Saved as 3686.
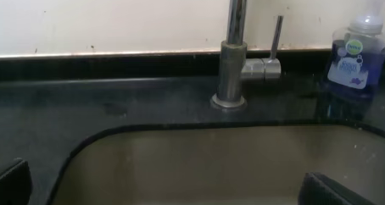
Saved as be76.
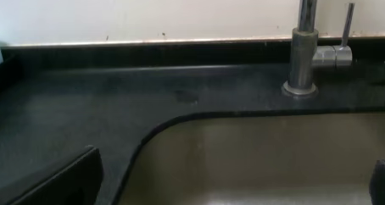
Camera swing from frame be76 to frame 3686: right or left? right
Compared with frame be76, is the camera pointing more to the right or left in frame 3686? right
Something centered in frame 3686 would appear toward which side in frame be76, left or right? right
